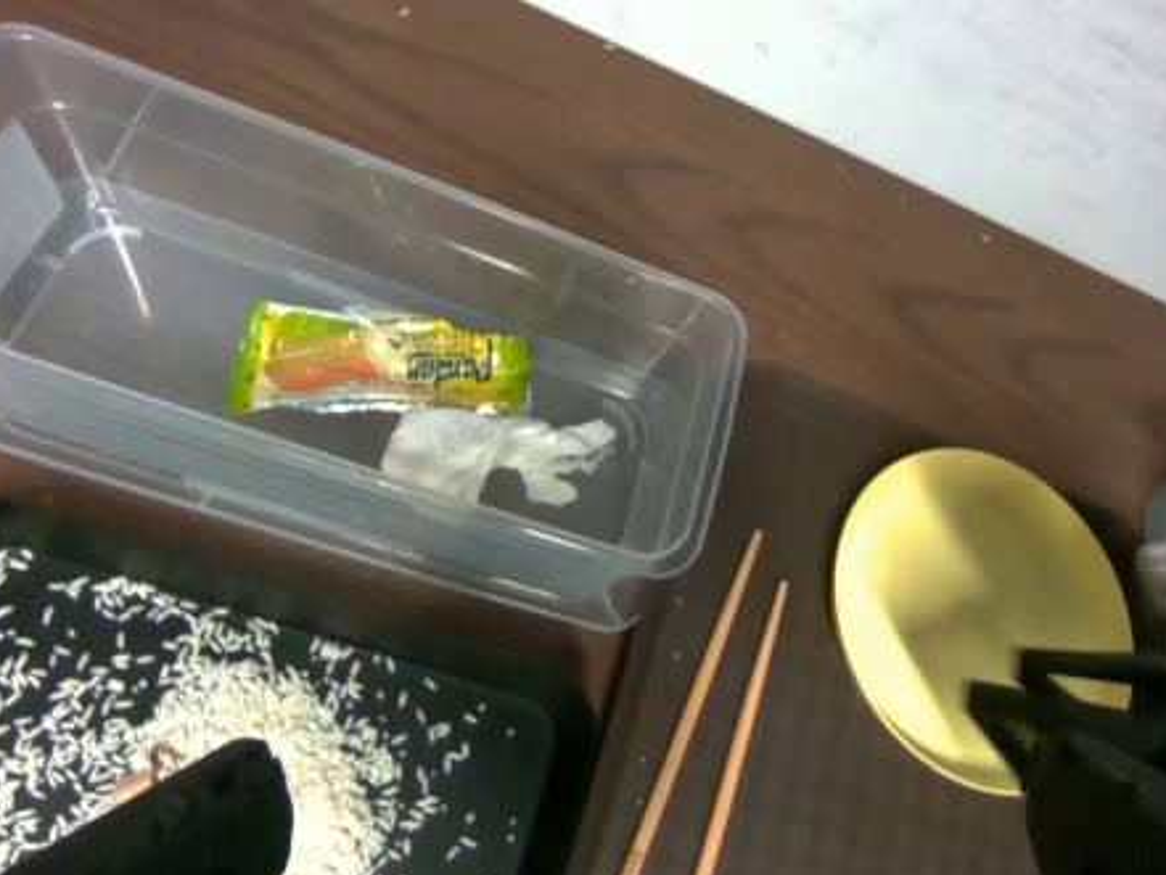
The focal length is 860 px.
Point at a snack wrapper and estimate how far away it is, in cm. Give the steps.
Location: (371, 358)
Opposite edges: (239, 356), (530, 359)
Span in the image = sqrt((530 - 239)^2 + (359 - 356)^2) = 291 px
Real span ≈ 13.2 cm
Distance = focal length * real span / span in the image = 860 * 13.2 / 291 = 39.0 cm
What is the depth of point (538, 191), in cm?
49.7
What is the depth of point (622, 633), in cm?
41.3
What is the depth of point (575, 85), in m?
0.535
